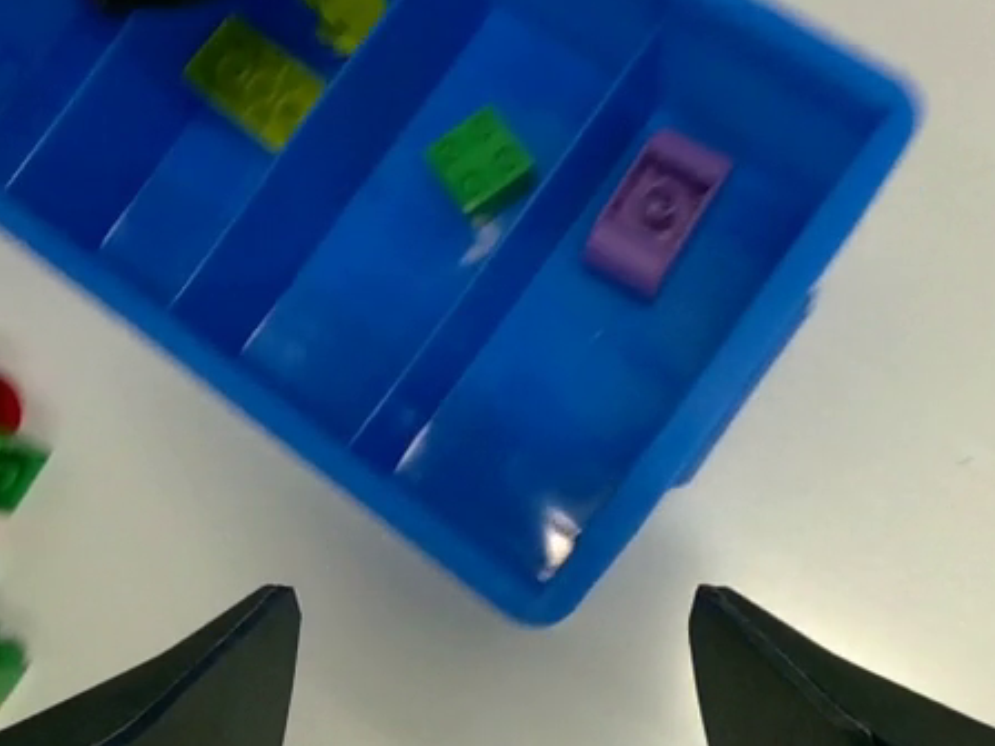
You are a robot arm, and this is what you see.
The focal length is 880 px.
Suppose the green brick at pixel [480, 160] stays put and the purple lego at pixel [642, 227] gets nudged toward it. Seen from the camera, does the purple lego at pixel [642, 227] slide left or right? left
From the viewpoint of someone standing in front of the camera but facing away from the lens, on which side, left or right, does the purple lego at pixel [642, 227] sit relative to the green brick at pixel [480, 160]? right
